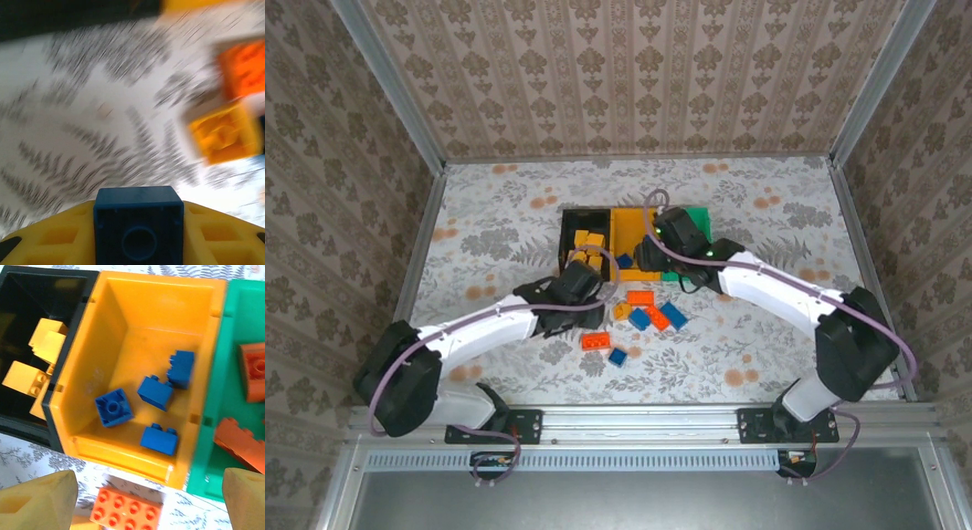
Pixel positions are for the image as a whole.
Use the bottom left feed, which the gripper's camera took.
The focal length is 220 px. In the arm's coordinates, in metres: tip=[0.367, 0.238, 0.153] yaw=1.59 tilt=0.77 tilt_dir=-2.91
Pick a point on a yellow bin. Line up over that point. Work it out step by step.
Yellow bin: pixel (146, 331)
Where the gripper would land: (170, 473)
Error right in the picture ≈ -0.027 m
Error up in the picture ≈ 0.166 m
Picture right, in the arm's axes = (cos(yaw), sin(yaw)) = (cos(1.59), sin(1.59)) = (-0.019, 1.000)
Picture up, in the arm's axes = (-sin(yaw), cos(yaw)) = (-1.000, -0.019)
Move = error right * picture right + error up * picture up = -0.027 * (-0.019, 1.000) + 0.166 * (-1.000, -0.019) = (-0.165, -0.030) m
Goal = tip + move = (0.367, 0.238) + (-0.165, -0.030) = (0.202, 0.208) m
Distance to move = sqrt((-0.165)^2 + (-0.030)^2) = 0.168 m
Lined up before the move (within 0.02 m)? 0.168 >= 0.02, so no
